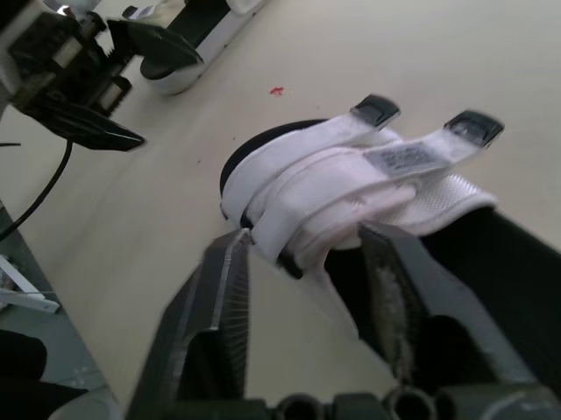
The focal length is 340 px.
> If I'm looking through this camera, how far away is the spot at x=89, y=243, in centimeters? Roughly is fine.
~29 cm
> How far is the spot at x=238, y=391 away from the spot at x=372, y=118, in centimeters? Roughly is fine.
~15 cm
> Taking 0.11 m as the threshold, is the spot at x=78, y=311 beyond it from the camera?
Yes
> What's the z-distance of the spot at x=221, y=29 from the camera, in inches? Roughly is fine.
~13 in
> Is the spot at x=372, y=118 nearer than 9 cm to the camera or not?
No
